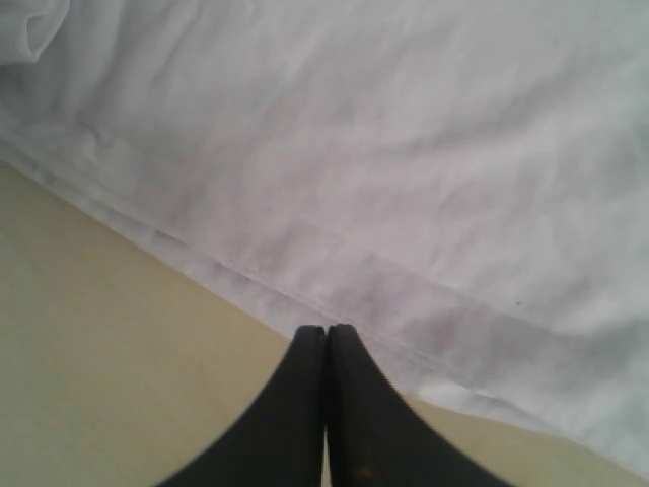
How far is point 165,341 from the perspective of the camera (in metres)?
0.189

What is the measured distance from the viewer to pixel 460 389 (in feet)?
0.546

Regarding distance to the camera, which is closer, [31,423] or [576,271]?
[576,271]

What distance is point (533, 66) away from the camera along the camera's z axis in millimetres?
159

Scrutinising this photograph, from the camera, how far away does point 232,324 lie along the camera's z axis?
0.183 meters

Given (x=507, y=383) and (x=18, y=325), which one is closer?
(x=507, y=383)

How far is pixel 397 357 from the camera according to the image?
6.74 inches

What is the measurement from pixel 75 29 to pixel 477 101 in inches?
6.09

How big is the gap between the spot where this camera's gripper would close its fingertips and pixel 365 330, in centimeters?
5.5

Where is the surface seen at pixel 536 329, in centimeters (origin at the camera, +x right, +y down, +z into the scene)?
(6.8, 3.3, 16.0)

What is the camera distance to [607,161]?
0.504 ft

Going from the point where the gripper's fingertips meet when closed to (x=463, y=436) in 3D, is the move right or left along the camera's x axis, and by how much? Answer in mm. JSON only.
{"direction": "right", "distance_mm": 46}

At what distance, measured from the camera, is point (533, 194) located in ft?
0.525

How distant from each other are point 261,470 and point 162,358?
0.139 m

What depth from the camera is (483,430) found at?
0.541 ft

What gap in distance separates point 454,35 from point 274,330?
0.117 m

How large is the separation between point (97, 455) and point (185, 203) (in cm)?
10.5

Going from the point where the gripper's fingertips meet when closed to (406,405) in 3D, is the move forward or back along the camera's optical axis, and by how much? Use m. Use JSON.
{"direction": "back", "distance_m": 0.038}

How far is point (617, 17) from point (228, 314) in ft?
0.524

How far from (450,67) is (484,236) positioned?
0.182 ft

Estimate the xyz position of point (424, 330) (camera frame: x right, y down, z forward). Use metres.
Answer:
(0.034, 0.035, 0.169)

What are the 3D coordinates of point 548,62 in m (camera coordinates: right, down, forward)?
(0.071, -0.051, 0.159)

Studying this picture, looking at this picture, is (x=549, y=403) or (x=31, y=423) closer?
(x=549, y=403)

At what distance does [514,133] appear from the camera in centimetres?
16.0

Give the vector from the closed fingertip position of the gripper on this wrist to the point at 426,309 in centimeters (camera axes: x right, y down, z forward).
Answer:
(3.5, -0.3, 4.9)
